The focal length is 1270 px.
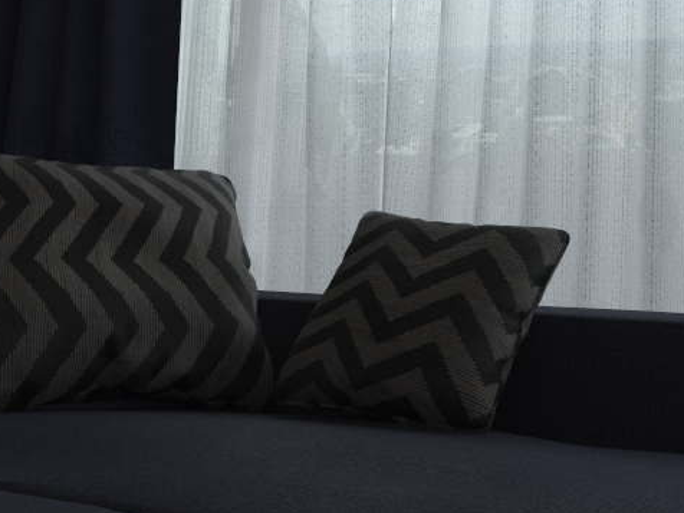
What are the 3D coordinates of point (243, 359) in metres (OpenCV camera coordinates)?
(-0.16, 0.17, 2.22)

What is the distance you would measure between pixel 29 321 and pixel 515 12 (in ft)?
4.47

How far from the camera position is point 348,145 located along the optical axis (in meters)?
3.08

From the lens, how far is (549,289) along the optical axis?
278 centimetres

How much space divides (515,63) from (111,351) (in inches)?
48.1

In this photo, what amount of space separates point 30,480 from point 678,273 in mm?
1532

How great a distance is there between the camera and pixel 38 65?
3.49 m

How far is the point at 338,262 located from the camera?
121 inches

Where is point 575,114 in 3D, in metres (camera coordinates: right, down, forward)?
(0.52, -0.31, 2.77)

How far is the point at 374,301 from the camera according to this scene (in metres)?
2.08

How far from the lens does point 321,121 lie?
3.07 meters

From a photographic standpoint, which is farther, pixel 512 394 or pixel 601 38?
pixel 601 38

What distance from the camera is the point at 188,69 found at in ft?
10.9

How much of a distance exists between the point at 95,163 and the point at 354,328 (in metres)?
1.59

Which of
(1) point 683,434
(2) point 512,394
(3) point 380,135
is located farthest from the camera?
(3) point 380,135

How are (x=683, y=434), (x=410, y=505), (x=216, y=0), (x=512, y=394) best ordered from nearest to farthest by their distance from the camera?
(x=410, y=505), (x=683, y=434), (x=512, y=394), (x=216, y=0)

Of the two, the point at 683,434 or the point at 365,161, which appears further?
the point at 365,161

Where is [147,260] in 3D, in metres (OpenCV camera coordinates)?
(-0.33, 0.00, 2.20)

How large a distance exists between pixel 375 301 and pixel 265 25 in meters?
1.35

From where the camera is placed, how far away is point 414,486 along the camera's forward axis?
1.46 m

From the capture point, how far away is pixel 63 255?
214 centimetres

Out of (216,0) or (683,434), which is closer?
(683,434)

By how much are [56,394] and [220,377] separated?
271mm
